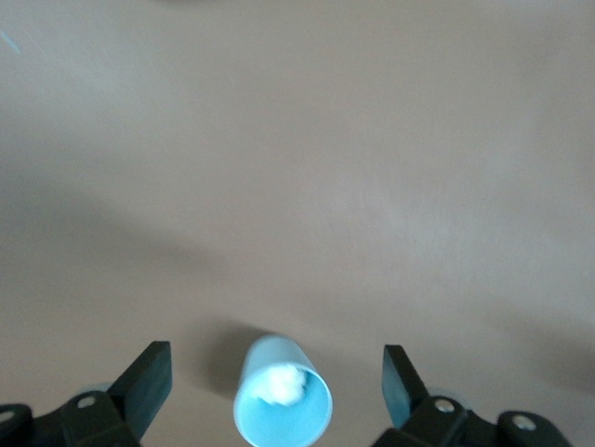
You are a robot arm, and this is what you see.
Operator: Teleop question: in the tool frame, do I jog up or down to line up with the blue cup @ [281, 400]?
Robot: Down.
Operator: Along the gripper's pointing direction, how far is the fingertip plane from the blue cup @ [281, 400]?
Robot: About 6.1 in.
